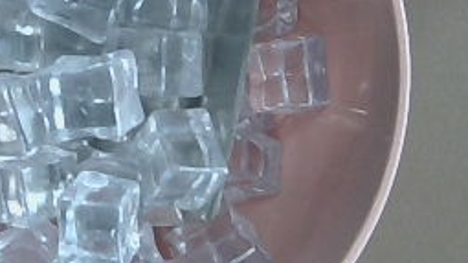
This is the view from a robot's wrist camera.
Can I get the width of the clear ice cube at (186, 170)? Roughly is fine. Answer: 2 centimetres
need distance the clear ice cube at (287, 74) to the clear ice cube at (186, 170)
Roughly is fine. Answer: 6 centimetres
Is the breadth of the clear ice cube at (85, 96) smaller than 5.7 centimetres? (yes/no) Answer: yes
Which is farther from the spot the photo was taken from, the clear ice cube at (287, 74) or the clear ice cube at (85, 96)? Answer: the clear ice cube at (287, 74)
